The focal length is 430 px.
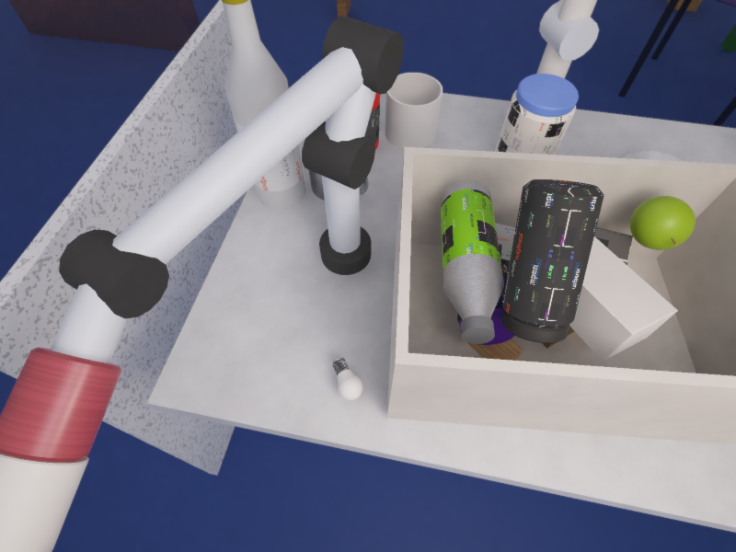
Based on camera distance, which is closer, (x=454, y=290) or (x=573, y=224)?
(x=573, y=224)

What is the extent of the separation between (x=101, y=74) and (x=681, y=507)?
2.480 metres

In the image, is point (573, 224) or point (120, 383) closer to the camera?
point (573, 224)

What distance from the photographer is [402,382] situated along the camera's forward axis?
385mm

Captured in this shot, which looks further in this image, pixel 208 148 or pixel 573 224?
pixel 208 148

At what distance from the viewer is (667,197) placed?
466mm

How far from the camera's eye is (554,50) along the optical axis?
0.633 metres

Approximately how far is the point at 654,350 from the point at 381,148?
499mm

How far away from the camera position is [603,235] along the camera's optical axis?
501mm

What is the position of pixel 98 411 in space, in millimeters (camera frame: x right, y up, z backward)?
(-202, -102, -322)

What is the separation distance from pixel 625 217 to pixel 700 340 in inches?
6.73

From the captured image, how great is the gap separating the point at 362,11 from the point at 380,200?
2072 mm

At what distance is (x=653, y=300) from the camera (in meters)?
0.401

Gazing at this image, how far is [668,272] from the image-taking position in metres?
0.582

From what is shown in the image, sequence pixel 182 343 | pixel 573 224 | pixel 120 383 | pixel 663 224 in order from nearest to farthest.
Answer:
pixel 573 224 → pixel 663 224 → pixel 182 343 → pixel 120 383

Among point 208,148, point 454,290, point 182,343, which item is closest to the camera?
point 454,290

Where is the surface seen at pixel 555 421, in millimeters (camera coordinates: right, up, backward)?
(198, -154, -454)

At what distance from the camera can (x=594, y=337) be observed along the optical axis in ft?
1.326

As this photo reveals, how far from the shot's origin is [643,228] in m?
0.470

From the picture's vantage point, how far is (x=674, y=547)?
989mm

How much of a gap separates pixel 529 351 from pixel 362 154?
1.033 ft

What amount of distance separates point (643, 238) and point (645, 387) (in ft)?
0.645

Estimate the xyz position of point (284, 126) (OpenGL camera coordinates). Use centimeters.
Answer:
(-7.2, 13.0, -37.3)
